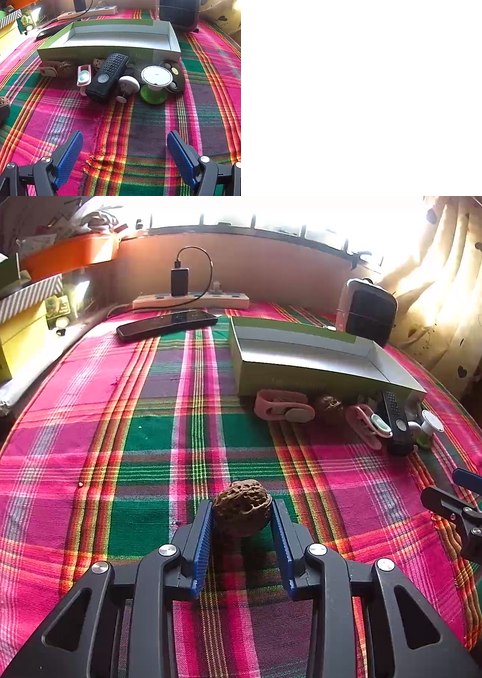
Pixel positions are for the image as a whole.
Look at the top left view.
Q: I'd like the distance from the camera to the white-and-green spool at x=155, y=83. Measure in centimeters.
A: about 12.7 cm
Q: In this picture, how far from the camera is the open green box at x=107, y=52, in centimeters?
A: about 18.0 cm
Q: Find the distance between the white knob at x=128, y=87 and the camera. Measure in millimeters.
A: about 148 mm
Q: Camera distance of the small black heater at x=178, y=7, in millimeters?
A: about 252 mm
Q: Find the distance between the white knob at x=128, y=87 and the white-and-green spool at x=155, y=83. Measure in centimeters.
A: about 3.3 cm
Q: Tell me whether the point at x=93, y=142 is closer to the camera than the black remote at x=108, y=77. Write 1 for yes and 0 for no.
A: 1
